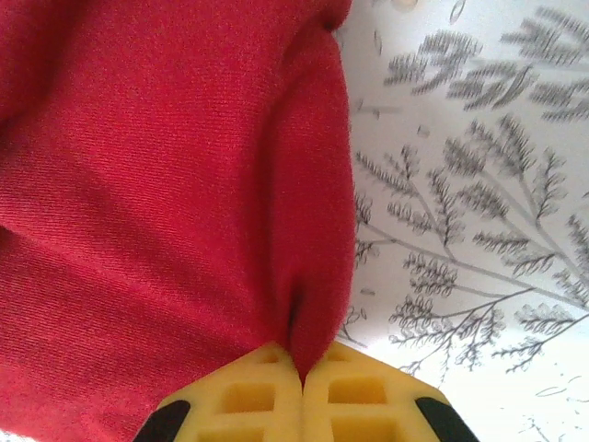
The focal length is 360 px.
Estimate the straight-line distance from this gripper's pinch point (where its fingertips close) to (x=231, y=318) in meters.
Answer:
0.03

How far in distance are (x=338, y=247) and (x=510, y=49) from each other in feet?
0.30

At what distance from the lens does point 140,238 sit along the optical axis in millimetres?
116

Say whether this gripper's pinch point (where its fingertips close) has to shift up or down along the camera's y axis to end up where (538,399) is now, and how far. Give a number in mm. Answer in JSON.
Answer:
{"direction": "down", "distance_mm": 25}

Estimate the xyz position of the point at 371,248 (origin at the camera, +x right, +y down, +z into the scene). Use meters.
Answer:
(0.027, 0.010, 0.129)

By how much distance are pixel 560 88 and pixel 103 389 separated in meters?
0.18

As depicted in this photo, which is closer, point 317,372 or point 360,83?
point 317,372

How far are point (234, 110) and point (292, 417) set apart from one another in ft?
0.28

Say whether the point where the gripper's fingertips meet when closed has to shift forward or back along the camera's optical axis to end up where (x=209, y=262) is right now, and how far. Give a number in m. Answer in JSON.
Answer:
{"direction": "forward", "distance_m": 0.023}

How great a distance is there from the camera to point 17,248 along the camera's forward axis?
0.12 metres

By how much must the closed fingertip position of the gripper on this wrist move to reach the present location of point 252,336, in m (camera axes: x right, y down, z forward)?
(-0.016, 0.002, 0.022)

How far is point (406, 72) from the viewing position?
0.13 m

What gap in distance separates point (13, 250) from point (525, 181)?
6.97 inches

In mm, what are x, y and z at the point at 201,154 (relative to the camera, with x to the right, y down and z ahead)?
(-30, -21, 112)

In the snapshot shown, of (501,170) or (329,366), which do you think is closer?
(329,366)

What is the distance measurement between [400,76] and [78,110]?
110 mm

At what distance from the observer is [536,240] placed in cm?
12.1

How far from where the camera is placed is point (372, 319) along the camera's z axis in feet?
0.42

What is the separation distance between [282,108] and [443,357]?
0.333ft

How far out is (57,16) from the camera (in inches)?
4.72

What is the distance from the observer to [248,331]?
0.12 meters

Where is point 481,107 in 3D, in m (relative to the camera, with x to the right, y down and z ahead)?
(0.064, -0.039, 0.123)

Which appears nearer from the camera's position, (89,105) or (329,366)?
(329,366)

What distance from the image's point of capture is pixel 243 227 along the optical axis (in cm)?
11.4

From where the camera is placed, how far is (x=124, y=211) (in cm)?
11.6
